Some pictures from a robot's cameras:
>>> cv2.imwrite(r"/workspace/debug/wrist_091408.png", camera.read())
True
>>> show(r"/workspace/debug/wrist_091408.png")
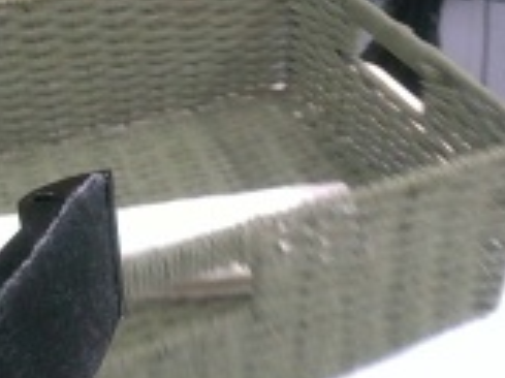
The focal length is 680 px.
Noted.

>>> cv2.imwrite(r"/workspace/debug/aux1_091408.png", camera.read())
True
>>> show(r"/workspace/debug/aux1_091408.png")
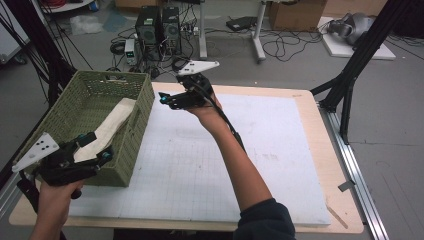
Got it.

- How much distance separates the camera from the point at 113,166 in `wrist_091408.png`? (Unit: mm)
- about 480 millimetres
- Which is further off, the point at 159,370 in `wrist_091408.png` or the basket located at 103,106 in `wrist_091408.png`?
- the basket located at 103,106 in `wrist_091408.png`
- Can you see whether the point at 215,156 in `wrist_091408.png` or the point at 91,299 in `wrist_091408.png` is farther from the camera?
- the point at 215,156 in `wrist_091408.png`
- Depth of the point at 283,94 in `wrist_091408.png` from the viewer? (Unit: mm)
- about 546 millimetres
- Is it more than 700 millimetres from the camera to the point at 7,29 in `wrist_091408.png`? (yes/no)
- no
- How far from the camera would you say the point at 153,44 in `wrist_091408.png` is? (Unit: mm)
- about 484 millimetres
